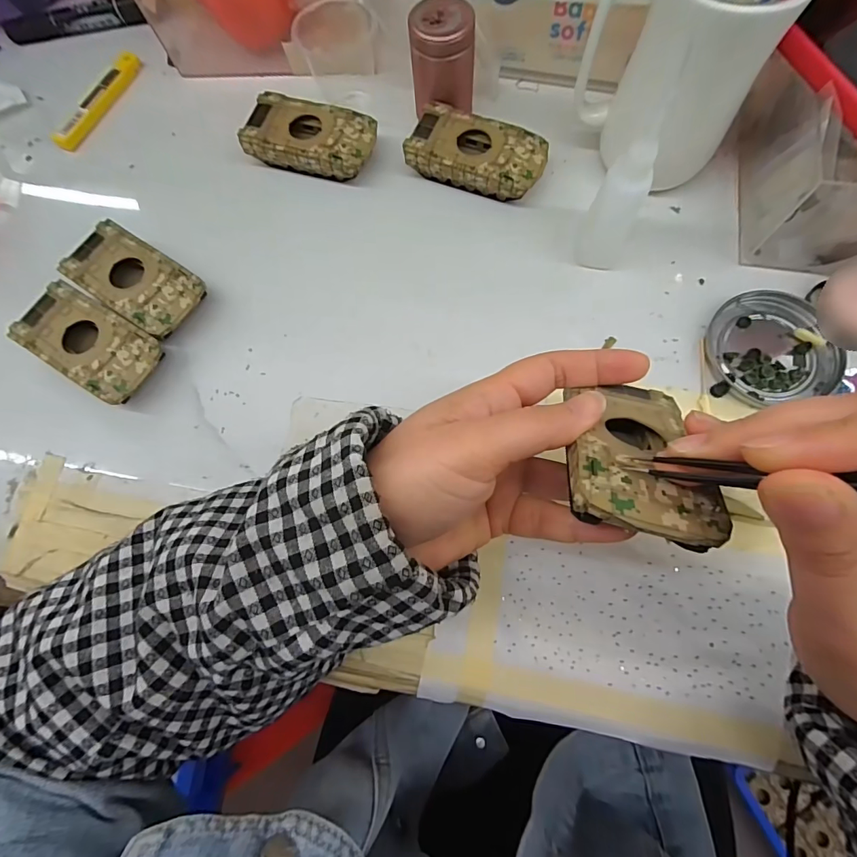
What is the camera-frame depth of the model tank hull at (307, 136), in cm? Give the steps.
Edge pixels: (239, 128), (370, 158)
Real size parallel to the image plane ~ 10.2 cm
Size in pixels = sqrt((370 - 239)**2 + (158 - 128)**2) = 134 px
Focal length ~ 440 px
Distance = focal length * real size / size in pixels = 440 * 10.2 / 134 = 33.5 cm
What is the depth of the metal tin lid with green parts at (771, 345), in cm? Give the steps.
Edge pixels: (703, 352), (845, 352)
Real size parallel to the image plane ~ 9.0 cm
Size in pixels = 845 - 703 = 142 px
Distance = focal length * real size / size in pixels = 440 * 9.0 / 142 = 27.9 cm
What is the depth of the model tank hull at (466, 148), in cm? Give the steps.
Edge pixels: (409, 135), (542, 175)
Real size parallel to the image plane ~ 10.2 cm
Size in pixels = sqrt((542 - 409)**2 + (175 - 135)**2) = 139 px
Distance = focal length * real size / size in pixels = 440 * 10.2 / 139 = 32.3 cm
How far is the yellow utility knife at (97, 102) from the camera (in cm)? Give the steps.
Edge pixels: (136, 57), (60, 148)
Real size parallel to the image plane ~ 9.9 cm
Size in pixels = sqrt((136 - 60)**2 + (148 - 57)**2) = 119 px
Distance = focal length * real size / size in pixels = 440 * 9.9 / 119 = 36.6 cm
